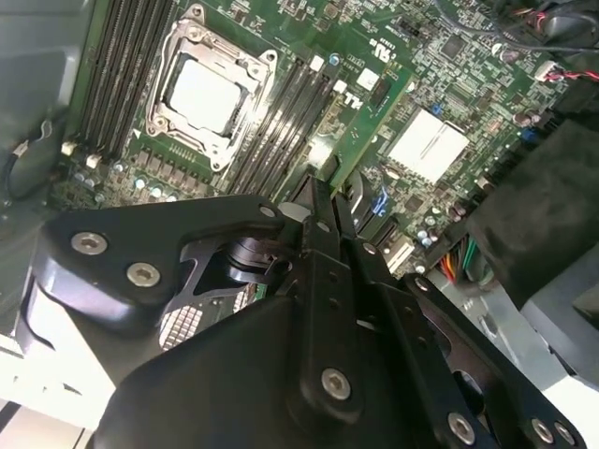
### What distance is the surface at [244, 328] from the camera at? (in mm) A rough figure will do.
77mm

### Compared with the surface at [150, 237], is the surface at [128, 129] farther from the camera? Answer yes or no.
yes

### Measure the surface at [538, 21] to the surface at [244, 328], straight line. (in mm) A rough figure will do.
267mm

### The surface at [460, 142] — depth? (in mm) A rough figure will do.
266mm

